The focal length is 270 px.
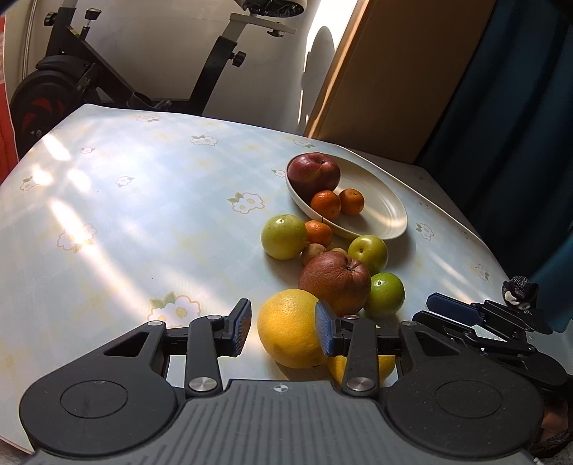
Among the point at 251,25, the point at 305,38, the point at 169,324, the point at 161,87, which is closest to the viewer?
the point at 169,324

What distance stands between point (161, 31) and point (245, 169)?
885 millimetres

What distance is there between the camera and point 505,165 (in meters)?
0.465

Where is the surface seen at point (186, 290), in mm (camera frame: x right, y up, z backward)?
(-85, -42, -220)

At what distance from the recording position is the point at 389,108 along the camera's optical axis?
535mm

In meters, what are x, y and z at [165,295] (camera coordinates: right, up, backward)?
(-0.101, -0.046, -0.210)

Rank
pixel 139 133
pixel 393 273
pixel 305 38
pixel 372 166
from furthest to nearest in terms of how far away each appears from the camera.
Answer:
pixel 305 38 → pixel 372 166 → pixel 139 133 → pixel 393 273

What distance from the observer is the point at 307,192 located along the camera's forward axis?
330 millimetres

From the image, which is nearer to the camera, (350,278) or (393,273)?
(350,278)

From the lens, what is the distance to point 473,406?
4.2 centimetres

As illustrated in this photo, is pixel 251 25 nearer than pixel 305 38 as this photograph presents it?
No

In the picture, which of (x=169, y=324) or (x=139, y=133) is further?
(x=139, y=133)

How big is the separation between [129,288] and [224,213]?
139mm

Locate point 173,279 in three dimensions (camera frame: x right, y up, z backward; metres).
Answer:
(-0.098, -0.034, -0.223)

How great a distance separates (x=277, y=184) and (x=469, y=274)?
35.7cm

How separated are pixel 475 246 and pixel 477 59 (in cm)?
48.4

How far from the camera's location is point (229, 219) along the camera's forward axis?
0.295 meters

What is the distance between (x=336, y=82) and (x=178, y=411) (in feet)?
1.937

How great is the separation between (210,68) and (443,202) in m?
0.747

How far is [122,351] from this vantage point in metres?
0.073

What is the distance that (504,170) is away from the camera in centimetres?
46.9

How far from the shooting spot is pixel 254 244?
0.282 metres

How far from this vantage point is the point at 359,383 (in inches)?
2.36
